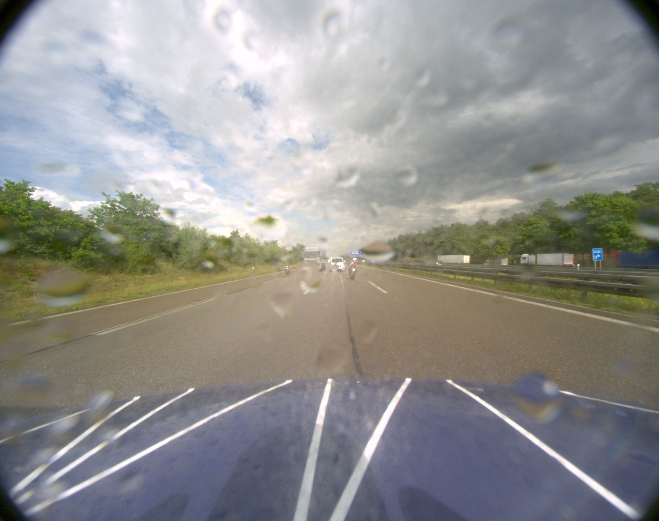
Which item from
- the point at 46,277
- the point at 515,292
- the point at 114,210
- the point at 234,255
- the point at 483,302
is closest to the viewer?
the point at 483,302

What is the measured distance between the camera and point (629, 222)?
1207 inches

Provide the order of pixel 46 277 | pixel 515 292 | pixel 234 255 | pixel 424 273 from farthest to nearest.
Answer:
pixel 234 255
pixel 424 273
pixel 46 277
pixel 515 292

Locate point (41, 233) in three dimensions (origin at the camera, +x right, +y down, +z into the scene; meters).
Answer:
(-17.27, -1.75, 13.83)

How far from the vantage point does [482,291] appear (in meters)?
11.0

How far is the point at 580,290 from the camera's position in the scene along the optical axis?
7028 mm

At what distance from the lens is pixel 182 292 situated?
1352 centimetres

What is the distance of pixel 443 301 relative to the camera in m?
8.68

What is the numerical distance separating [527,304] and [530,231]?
1678 inches

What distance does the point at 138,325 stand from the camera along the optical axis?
257 inches

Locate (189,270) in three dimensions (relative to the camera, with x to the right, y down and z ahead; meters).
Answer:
(-15.76, 0.79, 25.82)

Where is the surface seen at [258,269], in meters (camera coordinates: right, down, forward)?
(-13.81, 1.19, 44.26)

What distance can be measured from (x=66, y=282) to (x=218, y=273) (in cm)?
1578

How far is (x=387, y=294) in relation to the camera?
10584mm

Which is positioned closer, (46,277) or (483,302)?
(483,302)

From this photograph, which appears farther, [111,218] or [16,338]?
[111,218]

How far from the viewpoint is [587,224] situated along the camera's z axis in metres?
30.9

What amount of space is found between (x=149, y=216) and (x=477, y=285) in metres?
31.4

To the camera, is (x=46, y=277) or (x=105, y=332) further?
(x=46, y=277)

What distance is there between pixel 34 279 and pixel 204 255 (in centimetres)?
1433

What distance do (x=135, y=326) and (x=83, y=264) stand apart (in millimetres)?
14705

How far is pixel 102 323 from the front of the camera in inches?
269

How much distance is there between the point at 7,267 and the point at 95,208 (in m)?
11.7
